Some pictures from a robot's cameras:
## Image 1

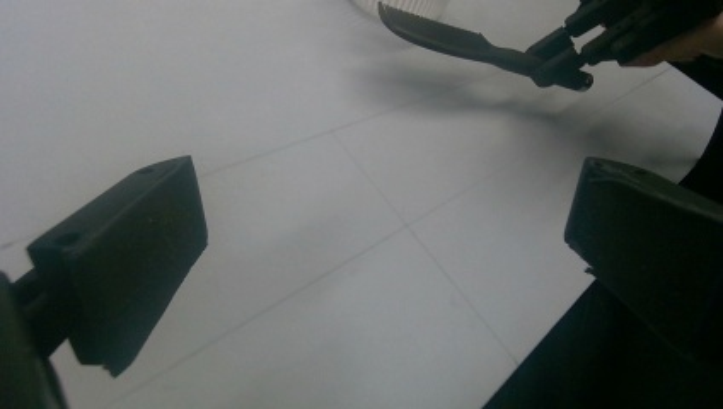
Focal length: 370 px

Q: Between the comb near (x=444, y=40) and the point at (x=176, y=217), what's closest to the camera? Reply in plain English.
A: Depth-wise, of the comb near (x=444, y=40) and the point at (x=176, y=217), the nearer is the point at (x=176, y=217).
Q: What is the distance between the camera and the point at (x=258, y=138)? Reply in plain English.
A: Judging by eye, the point at (x=258, y=138) is 25.6 cm from the camera.
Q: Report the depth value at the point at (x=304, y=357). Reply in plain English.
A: From the viewpoint of this photo, the point at (x=304, y=357) is 18.8 cm away.
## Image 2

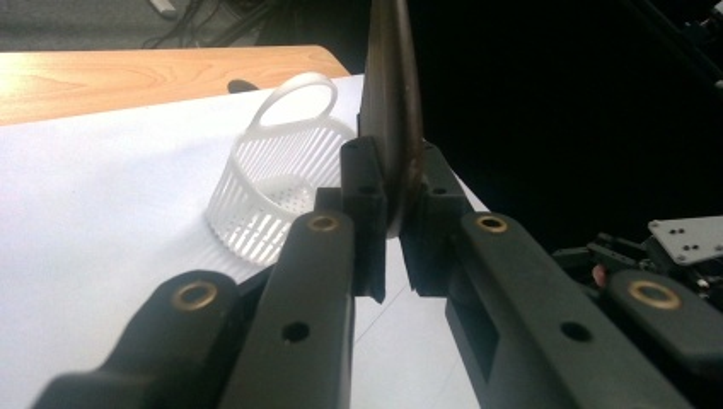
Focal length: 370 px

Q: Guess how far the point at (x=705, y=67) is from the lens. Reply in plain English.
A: The distance between the lens and the point at (x=705, y=67) is 88.1 cm.
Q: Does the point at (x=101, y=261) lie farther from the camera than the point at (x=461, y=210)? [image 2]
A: yes
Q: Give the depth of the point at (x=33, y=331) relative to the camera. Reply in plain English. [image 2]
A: The camera's distance to the point at (x=33, y=331) comes out to 21.7 cm.
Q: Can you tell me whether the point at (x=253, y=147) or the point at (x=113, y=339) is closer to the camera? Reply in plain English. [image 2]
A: Between the point at (x=113, y=339) and the point at (x=253, y=147), the nearer to the camera turns out to be the point at (x=113, y=339).
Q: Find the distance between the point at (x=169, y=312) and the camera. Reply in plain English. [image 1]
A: The estimated depth of the point at (x=169, y=312) from the camera is 18.2 cm.
